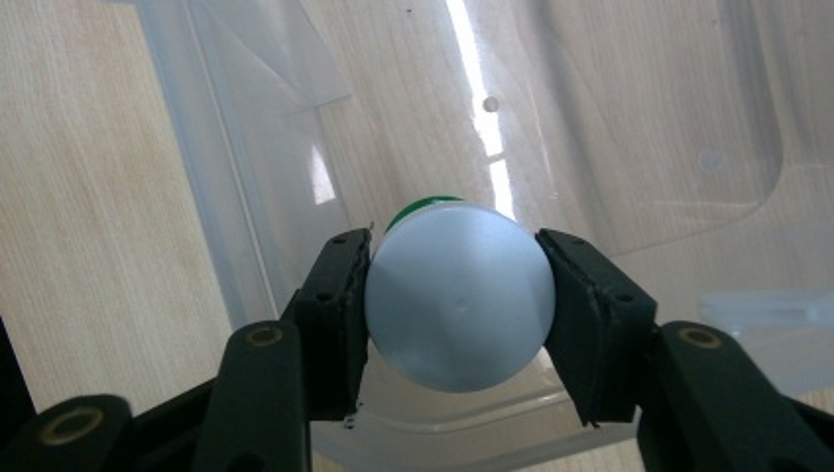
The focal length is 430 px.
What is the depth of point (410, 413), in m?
0.180
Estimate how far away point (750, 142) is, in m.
0.171
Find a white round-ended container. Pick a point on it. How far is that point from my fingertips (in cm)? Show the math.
Where the fingertips would meet: pixel (450, 260), depth ≈ 11.2 cm
White round-ended container: pixel (457, 307), depth ≈ 8.5 cm
Forward = object depth − fingertip depth = 8.5 − 11.2 = -2.7 cm
Right of the fingertips ≈ -0.1 cm
Down from the fingertips ≈ 0.8 cm
Distance = √(forward² + right² + down²) = √((-2.7)² + (-0.1)² + 0.8²) = 2.8 cm
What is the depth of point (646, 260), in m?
0.174
